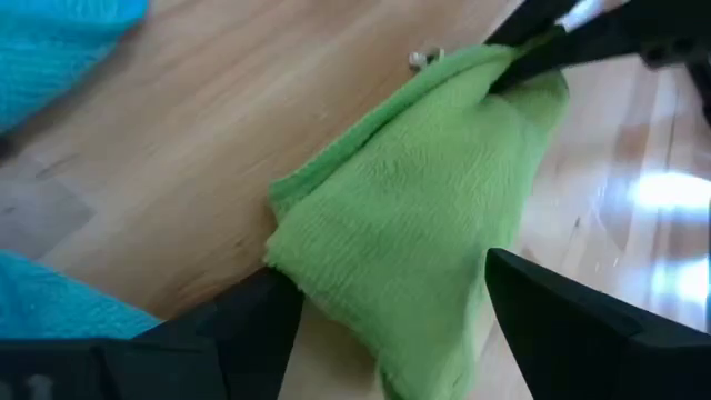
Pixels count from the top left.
If the camera had to dodge the blue towel located at (60, 33), which way should it dodge, right or left?
Answer:
right
If the blue towel located at (60, 33) is the target, which direction of camera turn would worsen the aim, right or left?
Answer:
right
